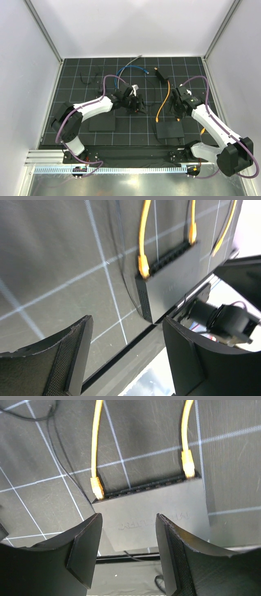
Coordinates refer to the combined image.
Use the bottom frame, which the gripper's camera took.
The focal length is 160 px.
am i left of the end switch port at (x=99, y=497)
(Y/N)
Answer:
N.
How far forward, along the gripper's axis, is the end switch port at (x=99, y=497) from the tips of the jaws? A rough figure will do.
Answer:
Approx. 75 mm.
